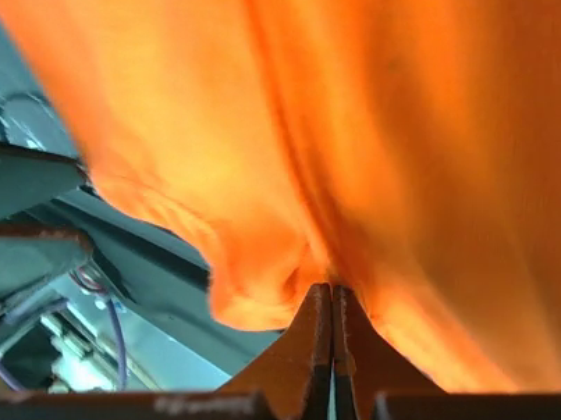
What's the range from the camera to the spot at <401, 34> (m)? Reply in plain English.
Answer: Its depth is about 0.090 m.
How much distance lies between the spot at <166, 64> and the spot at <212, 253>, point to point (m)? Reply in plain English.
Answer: Around 0.072 m.
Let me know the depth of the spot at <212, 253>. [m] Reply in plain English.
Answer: 0.192 m, roughly.
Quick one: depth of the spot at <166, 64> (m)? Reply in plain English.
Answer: It's about 0.144 m away.
